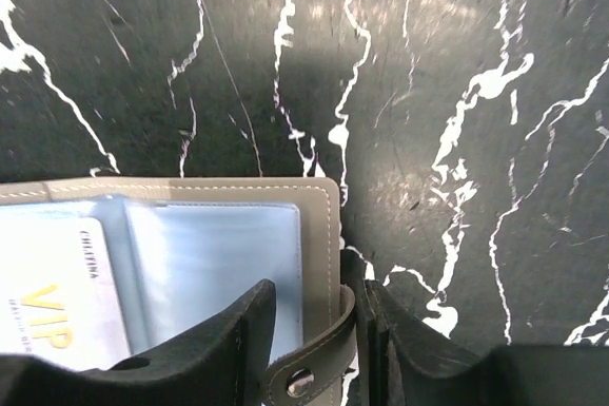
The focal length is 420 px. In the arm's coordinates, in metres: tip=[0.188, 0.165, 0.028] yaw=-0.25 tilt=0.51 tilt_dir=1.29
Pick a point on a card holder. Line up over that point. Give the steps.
Card holder: at (302, 381)
Going straight down, the gripper lands at: (315, 273)
Error right in the picture ≈ -0.004 m
Error up in the picture ≈ -0.017 m
Picture right, in the arm's axes = (cos(yaw), sin(yaw)) = (cos(-0.25), sin(-0.25)) = (0.969, -0.247)
Picture up, in the arm's axes = (-sin(yaw), cos(yaw)) = (0.247, 0.969)
Move = error right × picture right + error up × picture up = -0.004 × (0.969, -0.247) + (-0.017) × (0.247, 0.969) = (-0.008, -0.015) m
Goal = tip + move = (0.188, 0.165) + (-0.008, -0.015) = (0.180, 0.150) m
Distance to move = √((-0.008)² + (-0.015)²) = 0.017 m
Lined up to begin with (within 0.02 m)? 0.017 < 0.02, so yes
